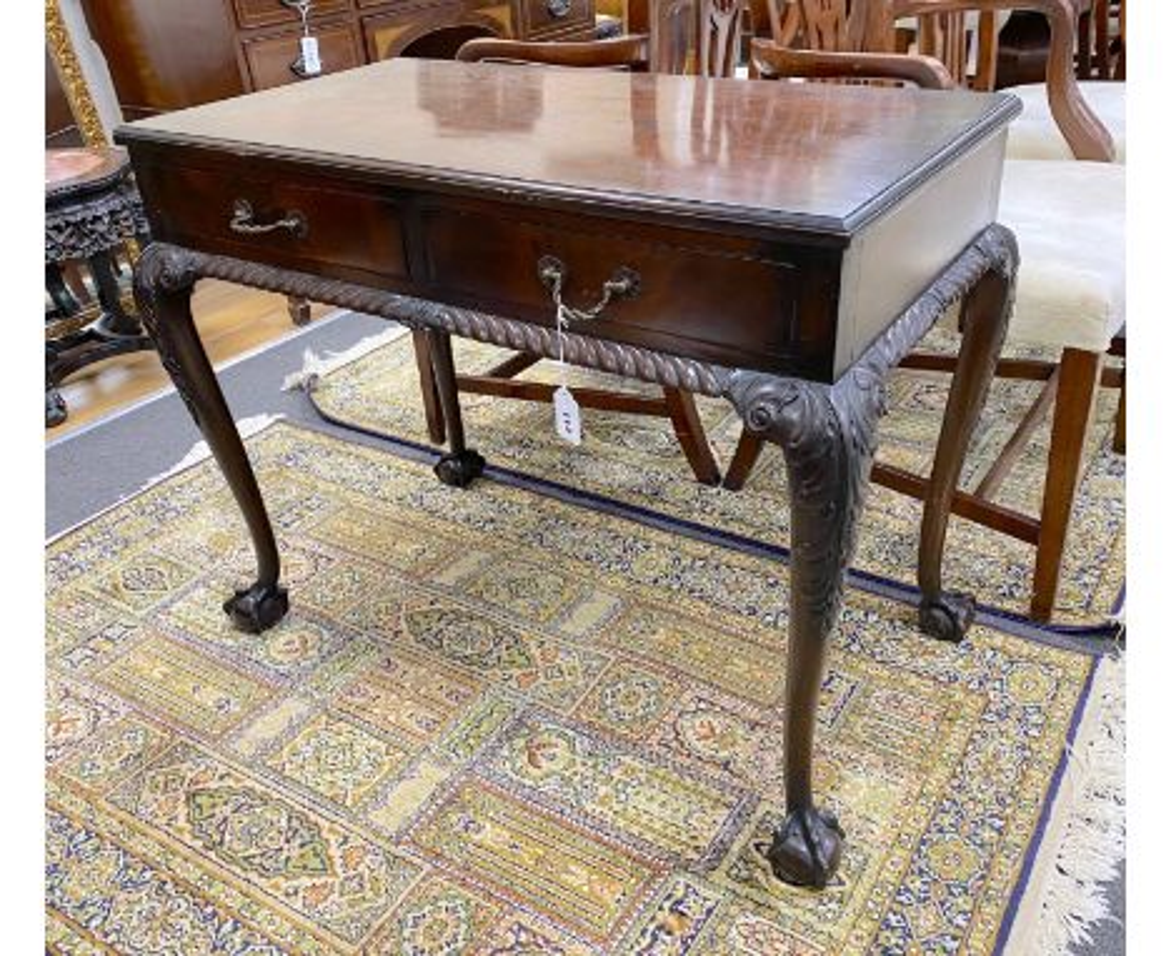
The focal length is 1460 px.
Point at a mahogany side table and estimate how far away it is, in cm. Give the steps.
Location: (636, 264)
Opposite edges: (118, 136), (989, 361)
Apparent span = √((989 - 118)² + (361 - 136)²) = 900 px
Actual span ≈ 101.3 cm
Distance from the camera = focal length × actual span / apparent span = 1460 × 101.3 / 900 = 164.3 cm
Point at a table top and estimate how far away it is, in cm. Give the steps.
Location: (611, 133)
Opposite edges: (123, 126), (1002, 126)
Apparent span = 1002 - 123 = 879 px
Actual span ≈ 102.5 cm
Distance from the camera = focal length × actual span / apparent span = 1460 × 102.5 / 879 = 170.3 cm
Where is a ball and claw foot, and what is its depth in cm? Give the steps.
Location: (806, 847)
Opposite edges: (791, 884), (824, 812)
Apparent span = √((824 - 791)² + (884 - 812)²) = 79 px
Actual span ≈ 9.6 cm
Distance from the camera = focal length × actual span / apparent span = 1460 × 9.6 / 79 = 177.4 cm
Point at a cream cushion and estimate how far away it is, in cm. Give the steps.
Location: (1067, 251)
Opposite edges: (1062, 163), (1074, 346)
Apparent span = √((1074 - 1062)² + (346 - 163)²) = 183 px
Actual span ≈ 25.6 cm
Distance from the camera = focal length × actual span / apparent span = 1460 × 25.6 / 183 = 204.2 cm
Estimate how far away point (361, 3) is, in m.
3.277
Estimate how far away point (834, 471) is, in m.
1.502
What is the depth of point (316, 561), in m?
2.440
